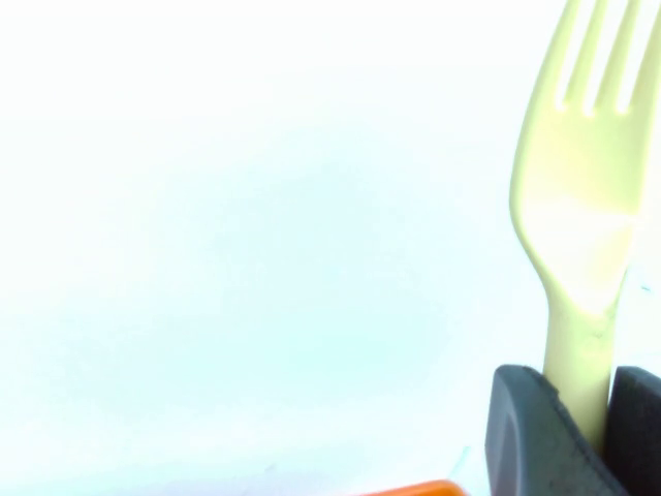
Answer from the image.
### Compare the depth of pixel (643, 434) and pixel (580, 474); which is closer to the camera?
Pixel (580, 474)

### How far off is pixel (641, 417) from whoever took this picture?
9.8 cm

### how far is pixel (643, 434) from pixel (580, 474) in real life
2.9 cm

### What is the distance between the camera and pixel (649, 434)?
9.7 cm

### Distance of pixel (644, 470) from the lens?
9.8 cm

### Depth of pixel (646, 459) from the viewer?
9.7 cm

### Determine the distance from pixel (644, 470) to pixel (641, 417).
0.8 cm

